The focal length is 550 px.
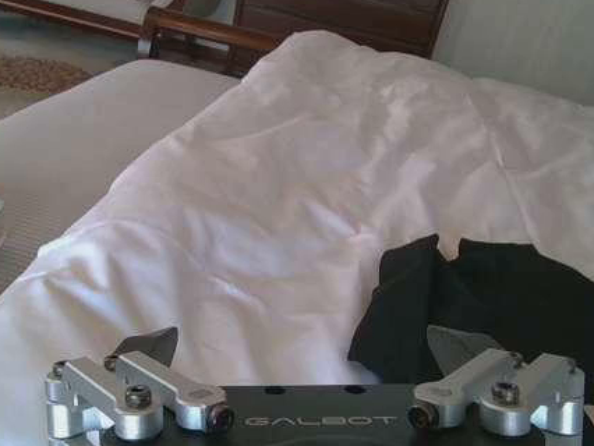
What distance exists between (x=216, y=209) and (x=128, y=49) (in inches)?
129.14

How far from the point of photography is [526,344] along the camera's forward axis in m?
0.469

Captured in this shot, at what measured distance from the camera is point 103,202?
1.615ft

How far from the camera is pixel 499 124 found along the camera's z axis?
1.143 m

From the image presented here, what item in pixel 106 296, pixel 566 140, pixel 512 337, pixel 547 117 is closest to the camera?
pixel 106 296

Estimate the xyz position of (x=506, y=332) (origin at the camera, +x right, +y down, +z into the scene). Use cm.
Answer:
(17.7, 9.2, 47.3)

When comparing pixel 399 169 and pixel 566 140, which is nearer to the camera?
pixel 399 169

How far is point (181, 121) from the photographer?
1270mm

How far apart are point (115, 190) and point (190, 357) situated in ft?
0.698

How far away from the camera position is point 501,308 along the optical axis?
49.6 centimetres

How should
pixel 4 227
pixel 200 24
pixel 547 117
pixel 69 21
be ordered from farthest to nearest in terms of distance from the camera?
pixel 69 21 → pixel 200 24 → pixel 547 117 → pixel 4 227

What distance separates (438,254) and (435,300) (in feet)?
0.209

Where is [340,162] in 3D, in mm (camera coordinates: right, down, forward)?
(60, -84, 765)

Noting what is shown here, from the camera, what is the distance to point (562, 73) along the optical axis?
3449 millimetres

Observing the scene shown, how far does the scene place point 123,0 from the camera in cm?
294.1

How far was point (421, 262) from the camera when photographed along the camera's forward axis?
0.488 m

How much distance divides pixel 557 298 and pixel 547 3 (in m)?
3.323

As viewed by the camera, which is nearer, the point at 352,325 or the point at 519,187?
the point at 352,325

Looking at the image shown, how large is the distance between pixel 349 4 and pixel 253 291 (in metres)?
2.842

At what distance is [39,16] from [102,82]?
210.9 cm

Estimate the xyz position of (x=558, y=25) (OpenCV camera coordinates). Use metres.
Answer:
(1.575, -1.193, 3.341)

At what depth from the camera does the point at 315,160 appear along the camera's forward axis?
744 mm

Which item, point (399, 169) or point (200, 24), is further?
point (200, 24)
